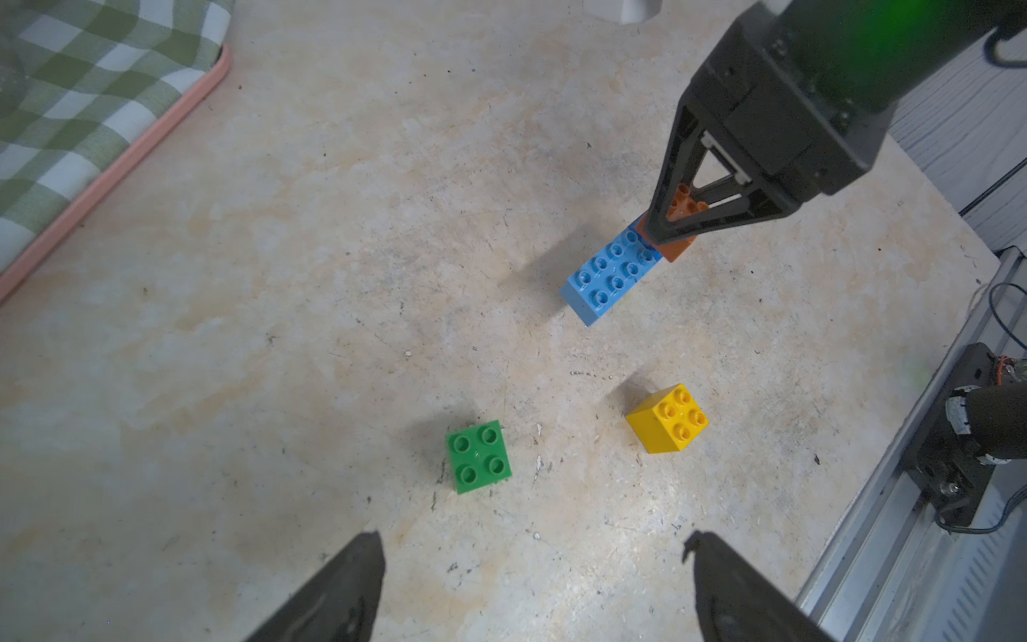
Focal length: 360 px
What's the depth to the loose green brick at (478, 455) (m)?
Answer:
The depth is 0.201m.
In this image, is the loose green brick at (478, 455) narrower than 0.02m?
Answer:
no
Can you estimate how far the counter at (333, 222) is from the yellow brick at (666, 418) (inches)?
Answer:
Looks like 10.4in.
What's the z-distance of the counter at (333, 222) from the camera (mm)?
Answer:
About 260mm from the camera.
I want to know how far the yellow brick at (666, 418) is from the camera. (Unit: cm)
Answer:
I'd estimate 23.5cm.
